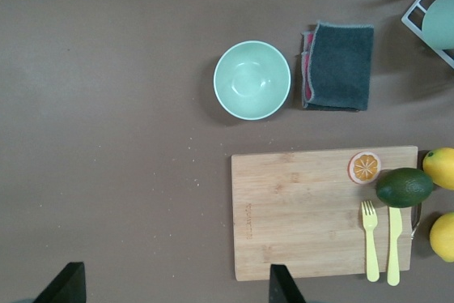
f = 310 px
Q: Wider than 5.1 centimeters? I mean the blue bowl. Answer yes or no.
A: yes
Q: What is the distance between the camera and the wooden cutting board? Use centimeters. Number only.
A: 55.7
